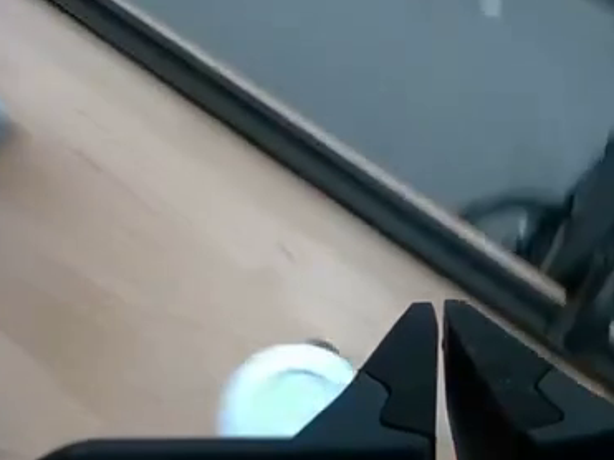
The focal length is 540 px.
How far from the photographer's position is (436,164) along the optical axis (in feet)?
3.983

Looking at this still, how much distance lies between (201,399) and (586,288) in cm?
19.7

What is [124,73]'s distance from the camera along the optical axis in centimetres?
33.9

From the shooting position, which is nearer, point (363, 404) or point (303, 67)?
point (363, 404)

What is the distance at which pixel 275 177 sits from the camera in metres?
0.308

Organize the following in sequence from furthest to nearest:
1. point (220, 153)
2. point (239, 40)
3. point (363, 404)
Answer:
point (239, 40) > point (220, 153) > point (363, 404)

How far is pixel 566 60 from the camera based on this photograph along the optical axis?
4.180ft

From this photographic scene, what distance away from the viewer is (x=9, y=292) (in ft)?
0.985

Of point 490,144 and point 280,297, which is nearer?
point 280,297

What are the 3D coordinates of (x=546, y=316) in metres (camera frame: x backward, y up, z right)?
(-0.254, -0.044, 0.120)

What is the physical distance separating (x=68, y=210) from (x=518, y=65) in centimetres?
123.8

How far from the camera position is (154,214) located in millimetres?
307

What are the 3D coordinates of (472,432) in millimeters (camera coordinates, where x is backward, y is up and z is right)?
(-74, -29, 24)

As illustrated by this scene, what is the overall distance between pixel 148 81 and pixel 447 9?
3.996 ft

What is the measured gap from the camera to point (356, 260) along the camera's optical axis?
288mm

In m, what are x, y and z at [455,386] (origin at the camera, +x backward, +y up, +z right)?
(-0.084, -0.025, 0.024)

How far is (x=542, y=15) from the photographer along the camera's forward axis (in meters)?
1.325

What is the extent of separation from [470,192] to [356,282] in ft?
3.183

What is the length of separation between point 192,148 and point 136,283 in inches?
3.24

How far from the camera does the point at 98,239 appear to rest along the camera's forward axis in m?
0.305

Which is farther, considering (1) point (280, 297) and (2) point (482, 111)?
(2) point (482, 111)

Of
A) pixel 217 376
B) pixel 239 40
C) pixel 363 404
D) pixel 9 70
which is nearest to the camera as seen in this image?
pixel 363 404

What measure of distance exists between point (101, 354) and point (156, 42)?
178 millimetres
